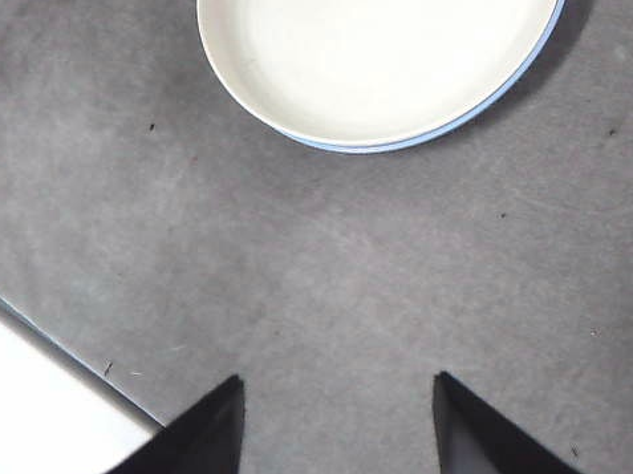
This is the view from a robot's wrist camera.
How far left/right must the TCP travel to sit in line with the white plate near column 365, row 43 (millimetres)? Just the number. Positive means left.
-17
how far in front of the tool tip is the white plate near column 365, row 43, along the approach
[millimetres] Just the number.
265
